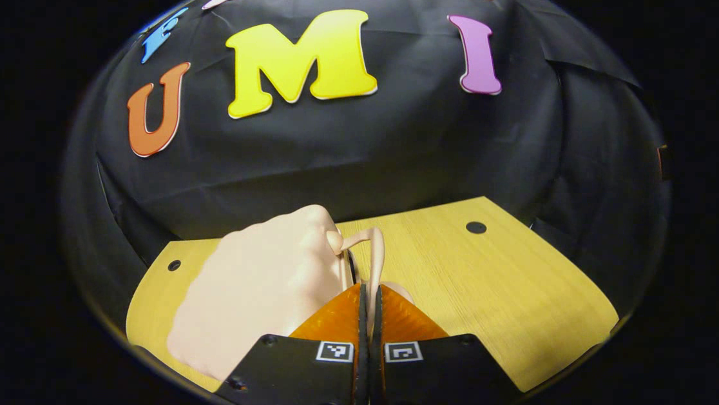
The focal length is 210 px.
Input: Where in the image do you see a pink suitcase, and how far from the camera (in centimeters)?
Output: Not in the image.
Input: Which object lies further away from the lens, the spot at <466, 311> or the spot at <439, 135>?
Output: spot at <439, 135>
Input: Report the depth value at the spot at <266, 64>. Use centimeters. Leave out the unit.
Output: 31.7
